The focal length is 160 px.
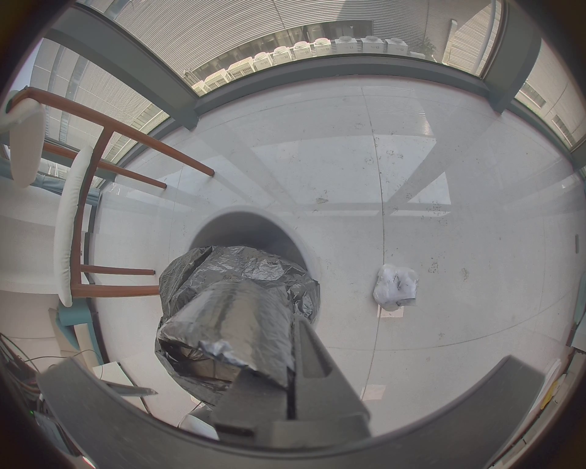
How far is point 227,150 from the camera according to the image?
55.3 centimetres

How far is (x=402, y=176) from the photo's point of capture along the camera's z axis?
361mm

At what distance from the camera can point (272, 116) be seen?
508 millimetres

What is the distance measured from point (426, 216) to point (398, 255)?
13.1 cm

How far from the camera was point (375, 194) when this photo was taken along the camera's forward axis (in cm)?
38.1

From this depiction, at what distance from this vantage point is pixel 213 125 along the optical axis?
0.607 meters

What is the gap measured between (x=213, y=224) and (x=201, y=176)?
48.6 centimetres

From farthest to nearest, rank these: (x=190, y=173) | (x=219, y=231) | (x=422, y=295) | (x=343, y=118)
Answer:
(x=190, y=173) → (x=343, y=118) → (x=422, y=295) → (x=219, y=231)

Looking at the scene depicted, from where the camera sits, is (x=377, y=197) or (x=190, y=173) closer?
(x=377, y=197)

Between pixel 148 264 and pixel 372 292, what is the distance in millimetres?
995

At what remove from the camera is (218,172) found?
55.2 cm

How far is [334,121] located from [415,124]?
26.7cm

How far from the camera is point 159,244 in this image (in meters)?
0.637

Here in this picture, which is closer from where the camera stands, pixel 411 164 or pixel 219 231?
pixel 219 231

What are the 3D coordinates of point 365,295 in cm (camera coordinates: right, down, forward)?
(18.7, 15.2, 36.6)

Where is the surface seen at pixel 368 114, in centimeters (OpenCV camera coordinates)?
(24.8, -38.9, 40.3)

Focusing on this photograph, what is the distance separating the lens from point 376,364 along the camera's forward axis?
12.90 inches

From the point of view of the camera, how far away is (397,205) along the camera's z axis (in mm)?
361

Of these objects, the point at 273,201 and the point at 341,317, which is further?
the point at 273,201

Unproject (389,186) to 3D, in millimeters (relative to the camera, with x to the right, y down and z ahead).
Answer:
(261, -131, 371)

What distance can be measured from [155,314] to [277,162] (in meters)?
0.895

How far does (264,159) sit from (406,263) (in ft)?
1.696

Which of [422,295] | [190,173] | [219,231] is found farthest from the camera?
[190,173]
